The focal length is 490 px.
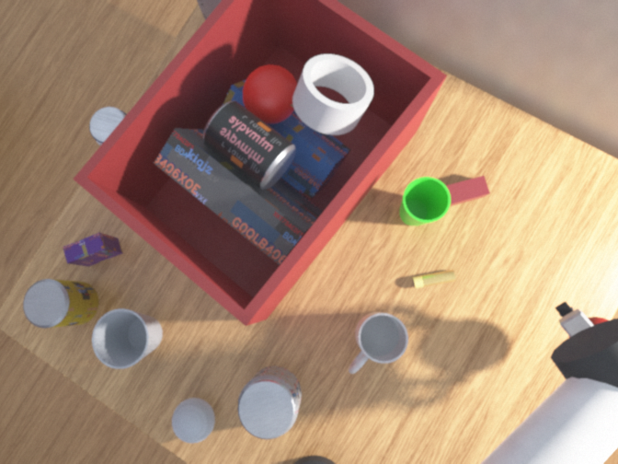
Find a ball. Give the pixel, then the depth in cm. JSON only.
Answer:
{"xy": [193, 420], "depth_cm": 73.6}

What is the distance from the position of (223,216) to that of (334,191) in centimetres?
23.6

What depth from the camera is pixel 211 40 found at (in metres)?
0.675

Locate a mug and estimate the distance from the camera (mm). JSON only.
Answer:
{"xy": [379, 340], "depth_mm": 804}

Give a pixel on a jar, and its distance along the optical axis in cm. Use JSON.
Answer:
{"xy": [269, 402], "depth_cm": 67.7}

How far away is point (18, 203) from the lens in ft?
5.053

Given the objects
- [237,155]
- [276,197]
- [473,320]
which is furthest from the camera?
[473,320]

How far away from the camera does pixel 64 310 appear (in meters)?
0.721

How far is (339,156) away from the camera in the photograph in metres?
0.745

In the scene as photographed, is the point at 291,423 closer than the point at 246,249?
Yes

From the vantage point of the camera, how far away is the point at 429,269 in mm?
821

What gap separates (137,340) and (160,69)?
0.483 meters

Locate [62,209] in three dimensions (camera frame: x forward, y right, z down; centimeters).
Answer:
(153.3, -79.1, -7.3)

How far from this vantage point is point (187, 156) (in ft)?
2.191

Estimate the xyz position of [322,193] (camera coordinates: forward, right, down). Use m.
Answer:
(0.840, 0.022, -0.065)

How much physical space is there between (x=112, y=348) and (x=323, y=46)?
0.573 metres

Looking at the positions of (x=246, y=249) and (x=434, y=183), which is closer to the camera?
(x=434, y=183)

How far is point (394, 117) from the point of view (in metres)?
0.816

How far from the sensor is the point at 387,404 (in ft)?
2.605

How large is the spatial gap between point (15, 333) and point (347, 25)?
0.738m
